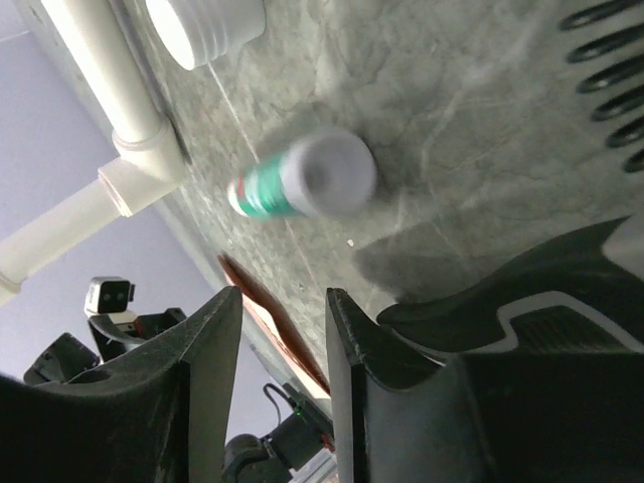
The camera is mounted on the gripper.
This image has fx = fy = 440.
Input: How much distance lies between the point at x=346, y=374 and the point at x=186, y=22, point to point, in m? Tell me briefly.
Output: 0.082 metres or so.
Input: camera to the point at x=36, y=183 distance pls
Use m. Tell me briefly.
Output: I'd estimate 0.742 metres.
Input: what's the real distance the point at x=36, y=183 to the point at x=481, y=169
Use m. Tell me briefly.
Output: My estimate is 0.856 metres.
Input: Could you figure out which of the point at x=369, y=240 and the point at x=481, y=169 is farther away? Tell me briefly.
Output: The point at x=369, y=240, by depth.
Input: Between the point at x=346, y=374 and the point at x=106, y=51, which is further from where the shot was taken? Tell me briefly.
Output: That's the point at x=106, y=51.
